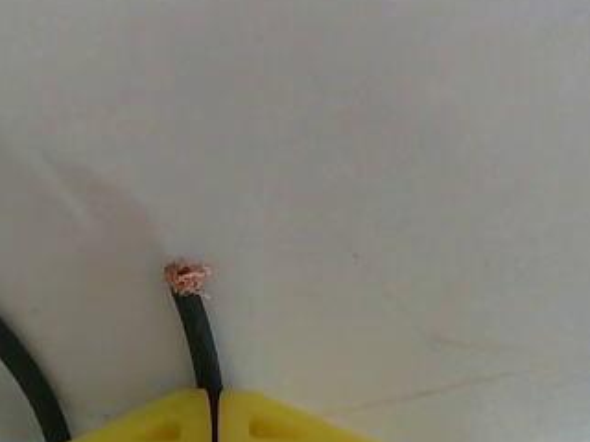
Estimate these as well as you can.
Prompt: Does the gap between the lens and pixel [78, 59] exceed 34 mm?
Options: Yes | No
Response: Yes

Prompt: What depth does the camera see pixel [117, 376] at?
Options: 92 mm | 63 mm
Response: 92 mm

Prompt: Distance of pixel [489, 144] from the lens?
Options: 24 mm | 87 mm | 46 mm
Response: 87 mm

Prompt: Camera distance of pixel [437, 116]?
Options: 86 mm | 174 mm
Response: 86 mm

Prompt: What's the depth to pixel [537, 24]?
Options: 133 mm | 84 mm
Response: 84 mm

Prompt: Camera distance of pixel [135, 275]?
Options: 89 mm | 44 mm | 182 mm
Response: 89 mm

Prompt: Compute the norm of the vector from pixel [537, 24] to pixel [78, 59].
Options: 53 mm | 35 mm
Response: 53 mm

